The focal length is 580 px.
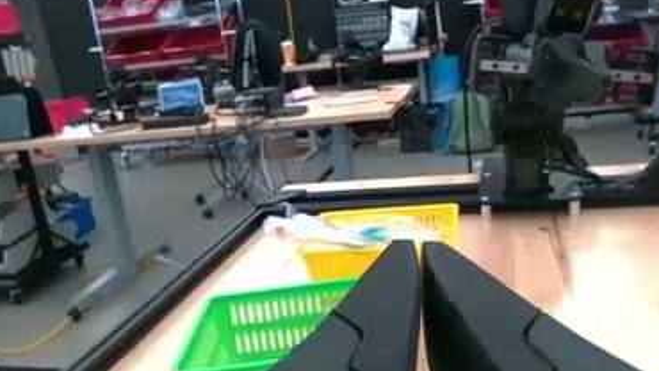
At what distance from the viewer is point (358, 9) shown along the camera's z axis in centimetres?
393.9

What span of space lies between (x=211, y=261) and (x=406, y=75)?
328.2 cm

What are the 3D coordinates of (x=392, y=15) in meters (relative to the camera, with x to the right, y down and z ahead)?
(0.433, -1.155, 3.865)

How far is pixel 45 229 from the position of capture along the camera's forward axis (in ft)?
10.100

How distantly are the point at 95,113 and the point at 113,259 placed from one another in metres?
0.956

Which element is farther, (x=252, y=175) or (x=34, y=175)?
(x=252, y=175)

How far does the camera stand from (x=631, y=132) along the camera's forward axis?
13.656ft

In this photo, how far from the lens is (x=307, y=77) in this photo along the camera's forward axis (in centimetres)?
412.5

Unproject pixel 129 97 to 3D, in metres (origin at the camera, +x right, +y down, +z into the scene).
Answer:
(-0.894, -0.398, 2.640)

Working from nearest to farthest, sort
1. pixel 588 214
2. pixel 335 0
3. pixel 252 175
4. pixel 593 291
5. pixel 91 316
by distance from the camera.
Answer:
1. pixel 593 291
2. pixel 588 214
3. pixel 91 316
4. pixel 252 175
5. pixel 335 0

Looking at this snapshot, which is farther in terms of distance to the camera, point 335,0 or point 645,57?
point 335,0

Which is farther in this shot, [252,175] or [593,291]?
[252,175]

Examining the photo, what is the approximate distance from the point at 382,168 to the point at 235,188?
109.6cm

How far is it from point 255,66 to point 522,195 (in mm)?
2345

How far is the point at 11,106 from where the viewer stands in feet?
8.164

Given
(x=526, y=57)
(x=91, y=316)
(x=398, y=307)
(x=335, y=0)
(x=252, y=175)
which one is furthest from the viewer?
(x=335, y=0)

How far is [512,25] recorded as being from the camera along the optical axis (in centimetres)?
59.4

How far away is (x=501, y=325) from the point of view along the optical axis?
7.0 cm

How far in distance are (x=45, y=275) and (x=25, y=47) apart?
1.161 metres

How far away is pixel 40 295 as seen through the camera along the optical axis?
296.6 cm

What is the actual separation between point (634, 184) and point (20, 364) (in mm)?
2387

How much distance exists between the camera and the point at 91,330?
2.531 meters

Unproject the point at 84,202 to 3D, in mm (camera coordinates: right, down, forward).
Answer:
(-1408, 95, 3428)
